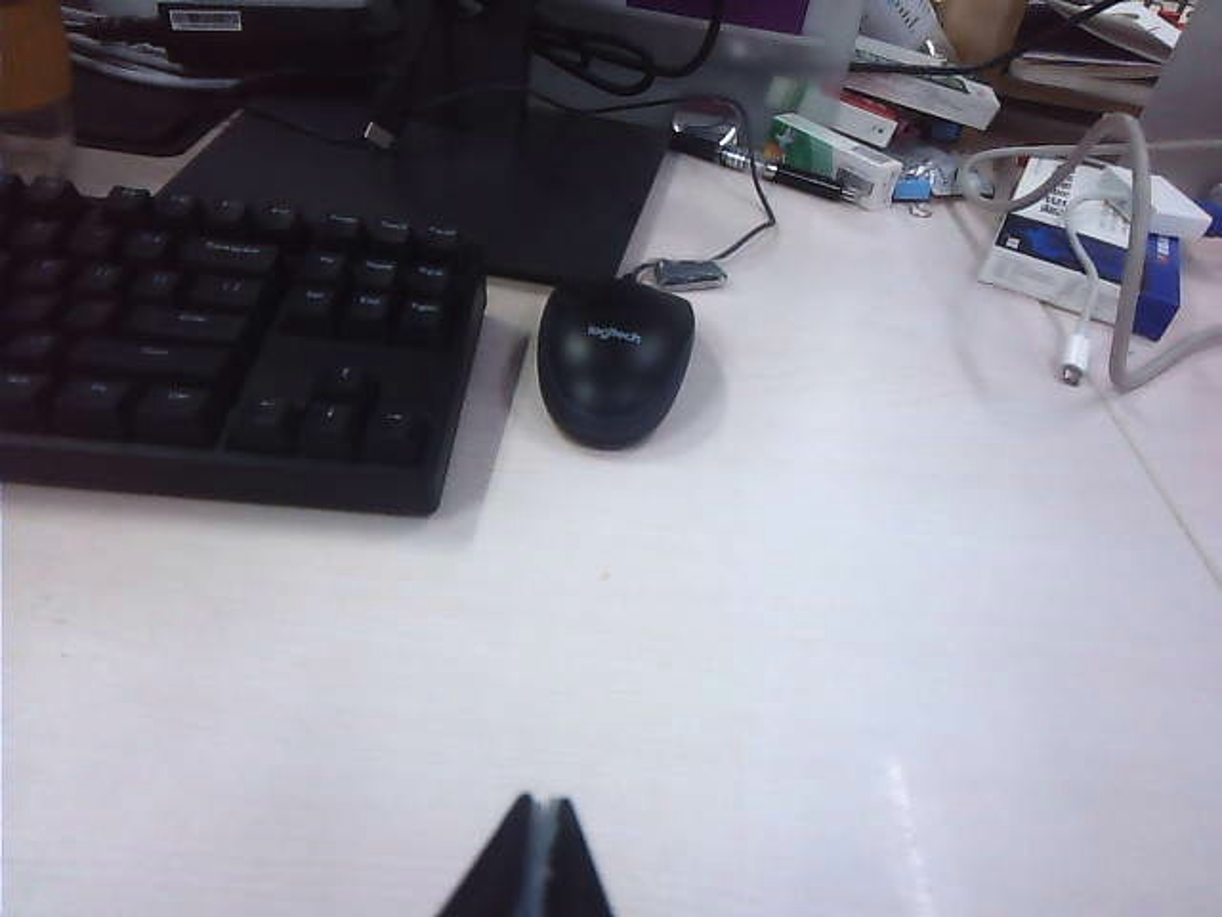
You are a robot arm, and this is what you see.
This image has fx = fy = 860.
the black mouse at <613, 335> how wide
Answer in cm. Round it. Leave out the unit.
6
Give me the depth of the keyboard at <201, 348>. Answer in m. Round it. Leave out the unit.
0.29
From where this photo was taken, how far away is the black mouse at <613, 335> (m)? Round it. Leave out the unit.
0.33
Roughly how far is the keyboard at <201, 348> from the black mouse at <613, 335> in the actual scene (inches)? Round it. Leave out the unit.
6
